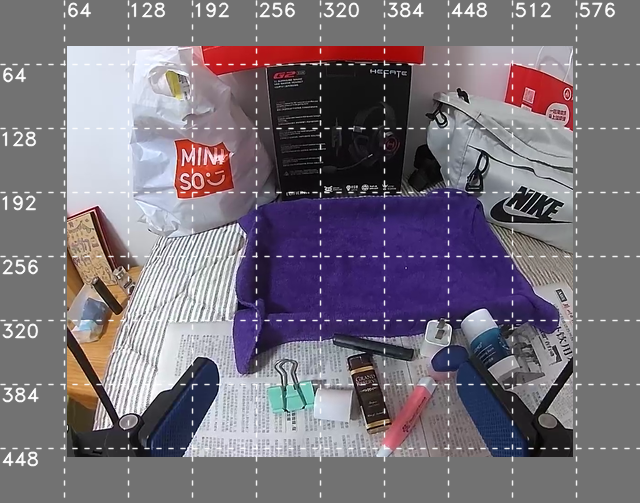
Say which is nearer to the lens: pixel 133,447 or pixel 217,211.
Pixel 133,447
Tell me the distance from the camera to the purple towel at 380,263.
36 cm
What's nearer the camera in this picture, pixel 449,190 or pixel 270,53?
Pixel 270,53
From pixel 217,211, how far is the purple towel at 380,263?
25 cm
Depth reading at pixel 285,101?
37 cm
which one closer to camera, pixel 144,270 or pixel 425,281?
Pixel 425,281
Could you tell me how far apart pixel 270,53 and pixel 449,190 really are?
34 cm
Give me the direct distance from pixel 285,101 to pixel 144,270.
33 cm
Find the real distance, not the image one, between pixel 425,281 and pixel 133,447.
33 cm
